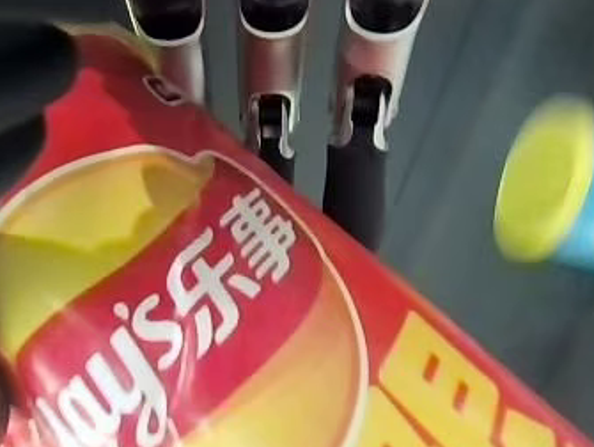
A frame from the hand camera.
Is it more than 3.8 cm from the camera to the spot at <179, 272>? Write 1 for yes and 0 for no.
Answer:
1
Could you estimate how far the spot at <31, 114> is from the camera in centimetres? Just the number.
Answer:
6.4
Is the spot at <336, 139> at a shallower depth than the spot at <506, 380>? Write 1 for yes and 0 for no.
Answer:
0
